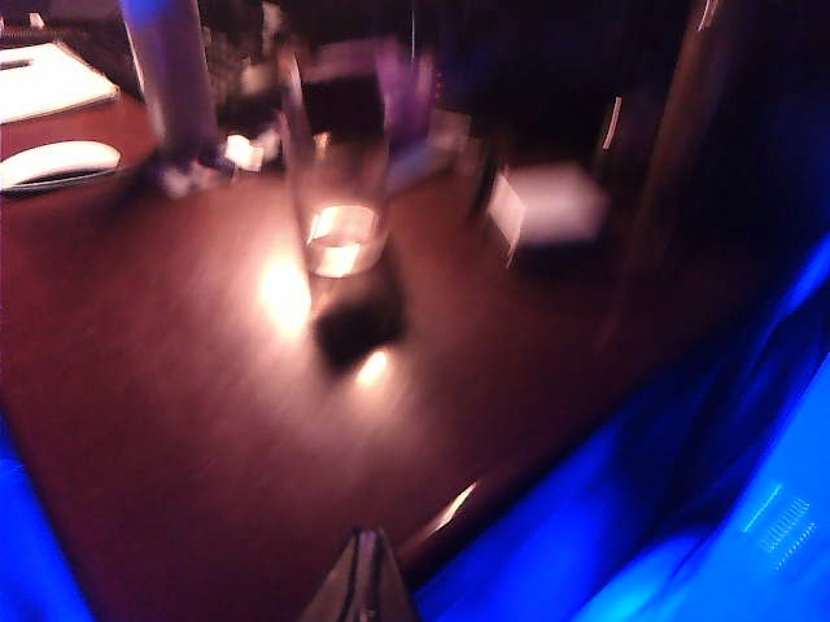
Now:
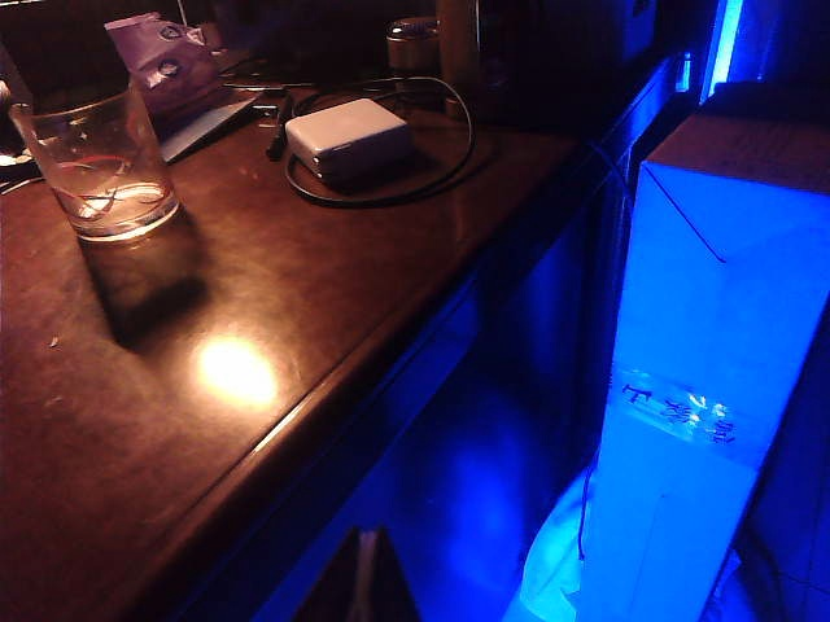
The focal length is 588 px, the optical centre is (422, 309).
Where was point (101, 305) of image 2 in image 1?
[312, 337]
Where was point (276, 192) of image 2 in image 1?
[469, 259]
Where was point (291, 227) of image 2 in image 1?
[479, 304]
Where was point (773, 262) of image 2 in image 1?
out of view
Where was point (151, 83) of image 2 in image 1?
hidden
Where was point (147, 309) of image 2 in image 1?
[349, 354]
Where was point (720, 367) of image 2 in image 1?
out of view
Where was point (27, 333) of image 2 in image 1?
[251, 346]
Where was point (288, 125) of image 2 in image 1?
[495, 195]
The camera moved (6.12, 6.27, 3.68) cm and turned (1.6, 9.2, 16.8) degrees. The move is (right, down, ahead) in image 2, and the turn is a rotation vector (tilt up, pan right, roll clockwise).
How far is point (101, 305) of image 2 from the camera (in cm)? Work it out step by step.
In image 1: (312, 337)
Lens distortion: small
Corrected for the turn = (312, 337) rotated by (-1.6, -9.2, -16.8) degrees = (227, 401)
Shift in x = 227 − 101 = 126 px
Pixels from centre = 227 − 422 = -195 px
Depth = (focal length × move right − pixels from centre × move ahead) ÷ shift = (588 × 6.12 − (-195) × 3.68) ÷ 126 = (3598.56 − (-717.6)) ÷ 126 = 4316.16 ÷ 126 = 34.3 cm
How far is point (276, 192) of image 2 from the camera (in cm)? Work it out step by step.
In image 1: (469, 259)
Lens distortion: small
Corrected for the turn = (469, 259) rotated by (-1.6, -9.2, -16.8) degrees = (362, 278)
Shift in x = 362 − 276 = 86 px
Pixels from centre = 362 − 422 = -60 px
Depth = (focal length × move right − pixels from centre × move ahead) ÷ shift = (588 × 6.12 − (-60) × 3.68) ÷ 86 = (3598.56 − (-220.8)) ÷ 86 = 3819.36 ÷ 86 = 44.4 cm
